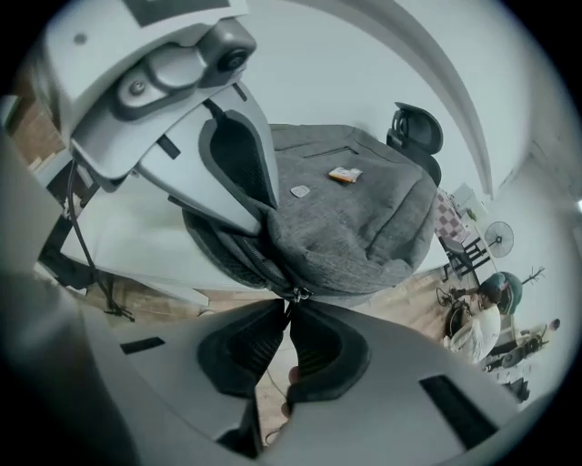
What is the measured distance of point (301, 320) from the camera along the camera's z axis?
0.082m

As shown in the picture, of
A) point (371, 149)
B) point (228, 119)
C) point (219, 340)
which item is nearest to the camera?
point (219, 340)

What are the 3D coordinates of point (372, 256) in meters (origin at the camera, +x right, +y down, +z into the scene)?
(0.078, 0.024, 0.118)

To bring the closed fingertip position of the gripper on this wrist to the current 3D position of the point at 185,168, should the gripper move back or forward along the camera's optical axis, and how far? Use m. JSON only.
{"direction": "back", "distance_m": 0.051}

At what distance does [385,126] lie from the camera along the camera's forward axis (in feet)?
2.036

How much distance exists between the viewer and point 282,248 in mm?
106

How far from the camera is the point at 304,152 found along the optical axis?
22.8cm

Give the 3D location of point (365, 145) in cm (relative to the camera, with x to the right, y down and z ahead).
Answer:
(17.9, -20.4, 27.2)

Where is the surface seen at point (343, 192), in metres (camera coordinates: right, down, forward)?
(0.071, -0.051, 0.172)

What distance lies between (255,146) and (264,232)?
72 millimetres

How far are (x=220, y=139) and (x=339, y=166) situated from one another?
0.632 ft

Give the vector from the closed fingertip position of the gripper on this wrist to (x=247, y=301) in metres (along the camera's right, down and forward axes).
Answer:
(-0.239, 0.363, 0.627)

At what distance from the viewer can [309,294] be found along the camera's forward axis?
0.321 feet

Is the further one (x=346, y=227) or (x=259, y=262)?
(x=346, y=227)

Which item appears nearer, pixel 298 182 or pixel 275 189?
pixel 275 189

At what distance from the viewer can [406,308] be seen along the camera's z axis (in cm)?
93.0

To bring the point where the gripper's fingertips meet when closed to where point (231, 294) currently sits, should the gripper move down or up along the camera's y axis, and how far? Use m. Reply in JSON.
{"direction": "down", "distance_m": 0.321}

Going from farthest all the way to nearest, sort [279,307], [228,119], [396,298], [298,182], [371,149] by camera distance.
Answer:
[396,298] > [371,149] > [298,182] > [279,307] > [228,119]

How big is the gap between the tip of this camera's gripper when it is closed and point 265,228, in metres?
0.058

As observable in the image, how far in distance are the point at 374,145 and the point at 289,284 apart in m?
0.367

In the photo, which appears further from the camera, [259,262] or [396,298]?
[396,298]

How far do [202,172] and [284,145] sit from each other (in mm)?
213

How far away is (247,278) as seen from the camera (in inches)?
3.59

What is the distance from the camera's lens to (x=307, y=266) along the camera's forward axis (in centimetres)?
10.0

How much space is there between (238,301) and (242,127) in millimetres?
848

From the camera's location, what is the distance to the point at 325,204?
15.5 cm

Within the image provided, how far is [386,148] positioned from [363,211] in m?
0.257
